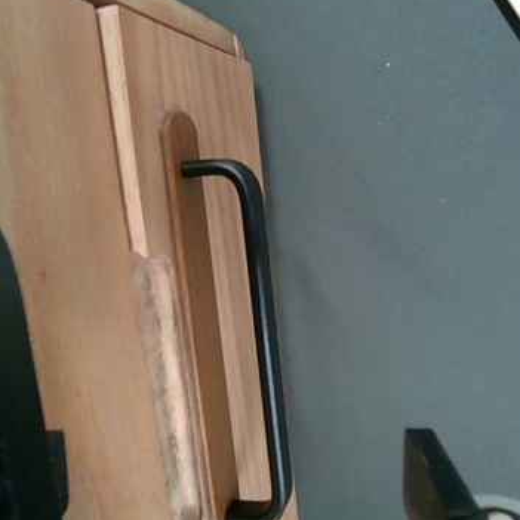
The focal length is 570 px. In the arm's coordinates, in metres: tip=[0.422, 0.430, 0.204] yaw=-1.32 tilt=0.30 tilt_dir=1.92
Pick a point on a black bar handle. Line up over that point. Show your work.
Black bar handle: pixel (245, 513)
Going straight down, the gripper lands at: (356, 272)
Gap right in the image ~ -0.031 m
Gap up in the image ~ -0.089 m
Image right, in the arm's axes = (cos(yaw), sin(yaw)) = (cos(-1.32), sin(-1.32)) = (0.248, -0.969)
Image up, in the arm's axes = (-sin(yaw), cos(yaw)) = (0.969, 0.248)
Move = gap right * image right + gap up * image up = -0.031 * (0.248, -0.969) + (-0.089) * (0.969, 0.248) = (-0.094, 0.008) m
Goal = tip + move = (0.422, 0.430) + (-0.094, 0.008) = (0.328, 0.438) m
Distance to move = sqrt((-0.094)**2 + 0.008**2) = 0.094 m
Already lined up (within 0.02 m)? 0.094 >= 0.02, so no
